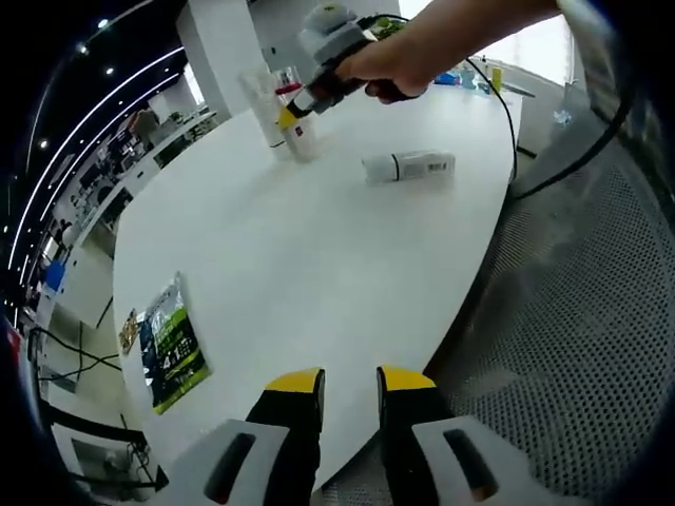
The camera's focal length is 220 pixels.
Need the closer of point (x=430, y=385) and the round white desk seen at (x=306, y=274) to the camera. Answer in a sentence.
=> In the comparison between point (x=430, y=385) and the round white desk seen at (x=306, y=274), the closer to the camera is point (x=430, y=385).
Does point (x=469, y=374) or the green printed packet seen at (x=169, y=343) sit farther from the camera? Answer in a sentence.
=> Of point (x=469, y=374) and the green printed packet seen at (x=169, y=343), the one sitting further away is the green printed packet seen at (x=169, y=343).
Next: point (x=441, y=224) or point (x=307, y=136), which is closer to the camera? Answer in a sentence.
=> The nearer to the camera, of point (x=441, y=224) and point (x=307, y=136), is point (x=441, y=224).
